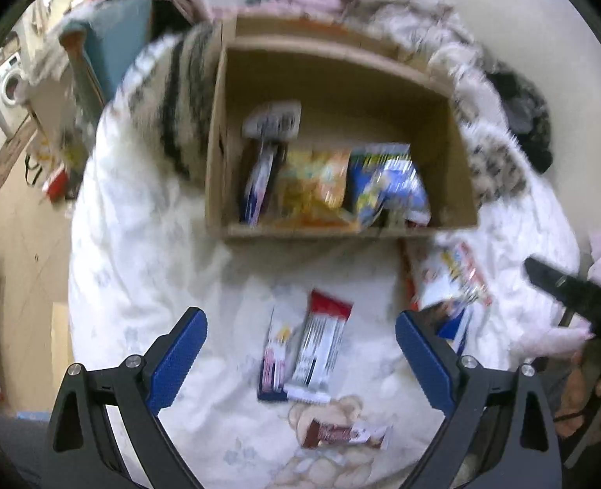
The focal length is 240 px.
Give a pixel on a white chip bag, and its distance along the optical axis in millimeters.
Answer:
(451, 275), 227 millimeters

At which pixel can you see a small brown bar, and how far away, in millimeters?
(344, 435), 164 millimeters

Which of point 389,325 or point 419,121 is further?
point 419,121

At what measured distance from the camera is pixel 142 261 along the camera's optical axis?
211mm

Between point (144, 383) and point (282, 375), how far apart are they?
0.16m

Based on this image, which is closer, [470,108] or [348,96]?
[348,96]

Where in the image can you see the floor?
(29, 247)

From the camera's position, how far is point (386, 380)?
0.21m

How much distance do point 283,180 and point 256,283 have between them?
10.7 centimetres

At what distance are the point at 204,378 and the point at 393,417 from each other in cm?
19.1

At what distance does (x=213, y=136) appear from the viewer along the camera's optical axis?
0.523 ft

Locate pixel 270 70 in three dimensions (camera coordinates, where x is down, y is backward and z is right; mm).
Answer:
(-183, -204, -31)

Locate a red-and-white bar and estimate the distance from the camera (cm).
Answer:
[324,341], 20.4 cm

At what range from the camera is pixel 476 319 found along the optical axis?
0.25 metres

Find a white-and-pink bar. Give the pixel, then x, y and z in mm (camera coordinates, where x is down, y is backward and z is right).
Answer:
(278, 353), at (97, -199, -20)

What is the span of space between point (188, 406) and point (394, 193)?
0.29 m

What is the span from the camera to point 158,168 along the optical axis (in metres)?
0.26

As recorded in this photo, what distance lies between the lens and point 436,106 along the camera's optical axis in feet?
0.82

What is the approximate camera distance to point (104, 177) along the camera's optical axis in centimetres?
24.0

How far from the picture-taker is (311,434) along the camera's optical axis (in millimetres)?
166

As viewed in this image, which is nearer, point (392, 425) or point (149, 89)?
point (392, 425)

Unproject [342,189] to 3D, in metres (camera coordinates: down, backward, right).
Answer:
(-0.056, -0.239, 0.043)

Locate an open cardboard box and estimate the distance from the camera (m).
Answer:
(338,91), 0.247 m
